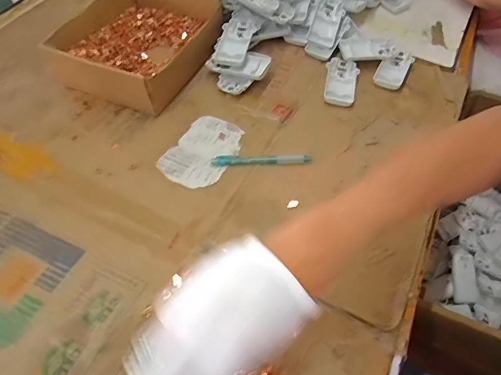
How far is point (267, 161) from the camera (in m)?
0.549
